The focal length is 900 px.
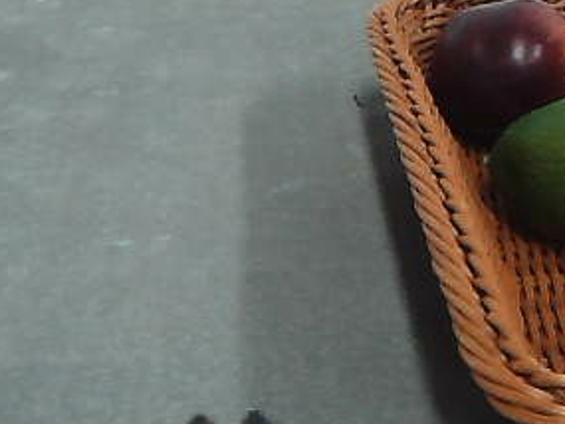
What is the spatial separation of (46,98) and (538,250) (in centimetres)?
29.0

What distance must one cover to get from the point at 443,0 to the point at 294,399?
0.22 m

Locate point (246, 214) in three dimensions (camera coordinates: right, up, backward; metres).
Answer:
(-0.015, -0.001, -0.387)

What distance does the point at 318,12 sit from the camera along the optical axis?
1.974 feet

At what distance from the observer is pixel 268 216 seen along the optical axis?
15.16 inches

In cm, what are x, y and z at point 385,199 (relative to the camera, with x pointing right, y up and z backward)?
(4.5, 0.6, -39.4)

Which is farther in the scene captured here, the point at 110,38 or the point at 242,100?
the point at 110,38

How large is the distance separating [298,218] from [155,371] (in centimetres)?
10.6

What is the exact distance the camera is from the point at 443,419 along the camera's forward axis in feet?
0.92

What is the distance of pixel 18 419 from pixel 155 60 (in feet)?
0.98

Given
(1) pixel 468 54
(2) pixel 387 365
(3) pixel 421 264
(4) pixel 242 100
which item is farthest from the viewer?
(4) pixel 242 100

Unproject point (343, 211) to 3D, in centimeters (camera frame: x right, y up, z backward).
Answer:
(2.6, 0.0, -38.7)

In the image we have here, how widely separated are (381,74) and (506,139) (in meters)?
0.06

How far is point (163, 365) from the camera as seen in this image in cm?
30.6

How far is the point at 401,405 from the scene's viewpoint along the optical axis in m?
0.29

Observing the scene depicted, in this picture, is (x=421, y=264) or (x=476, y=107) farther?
(x=476, y=107)

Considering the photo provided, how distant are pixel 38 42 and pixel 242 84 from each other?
0.16 m

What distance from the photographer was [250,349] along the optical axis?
0.31 metres

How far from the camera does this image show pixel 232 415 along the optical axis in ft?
0.94

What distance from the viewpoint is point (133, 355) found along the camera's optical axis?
0.31 meters

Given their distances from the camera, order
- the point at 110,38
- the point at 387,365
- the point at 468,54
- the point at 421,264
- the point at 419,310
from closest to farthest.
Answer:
the point at 387,365 < the point at 419,310 < the point at 421,264 < the point at 468,54 < the point at 110,38

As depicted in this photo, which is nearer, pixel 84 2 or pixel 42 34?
pixel 42 34

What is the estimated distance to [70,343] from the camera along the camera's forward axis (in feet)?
1.04
